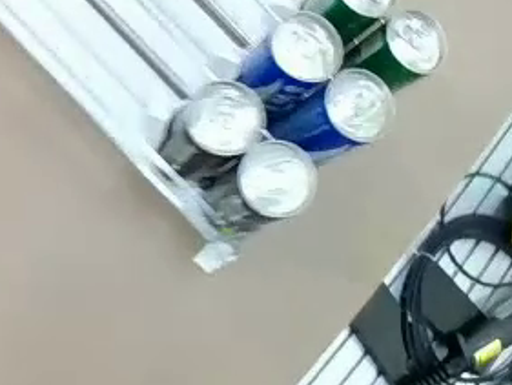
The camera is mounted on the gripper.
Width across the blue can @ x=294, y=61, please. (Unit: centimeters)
Around 4.7 centimeters.
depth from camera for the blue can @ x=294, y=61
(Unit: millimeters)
Around 428 millimeters.
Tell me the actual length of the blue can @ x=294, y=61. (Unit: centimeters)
Around 6.9 centimeters.
